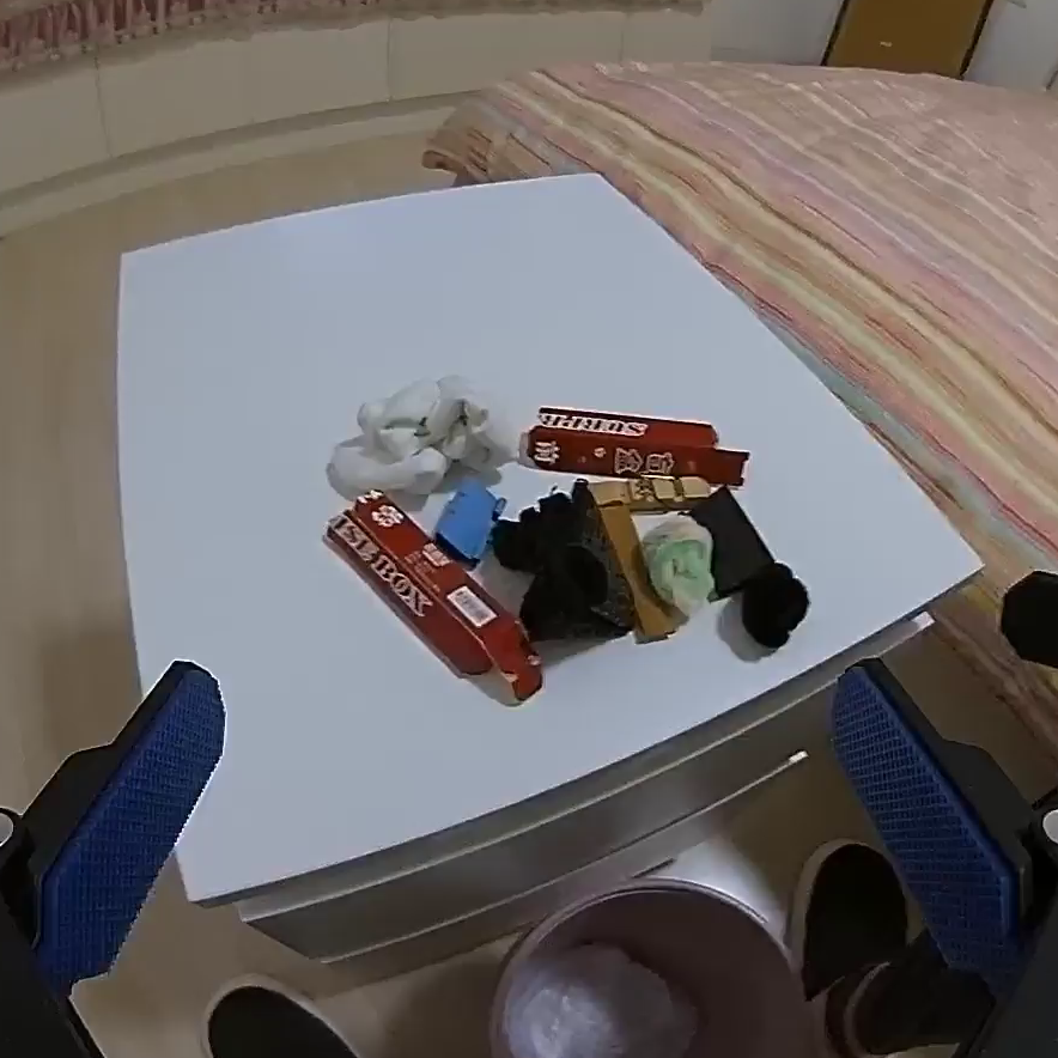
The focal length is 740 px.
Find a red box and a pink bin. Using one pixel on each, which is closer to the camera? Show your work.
Red box: at (436, 596), depth ≈ 24.5 cm
Pink bin: at (695, 936), depth ≈ 46.6 cm
Compare the depths: 24.5 < 46.6
Answer: red box
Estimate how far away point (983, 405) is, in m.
0.518
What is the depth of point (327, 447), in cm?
30.8
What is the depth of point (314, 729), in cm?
22.2
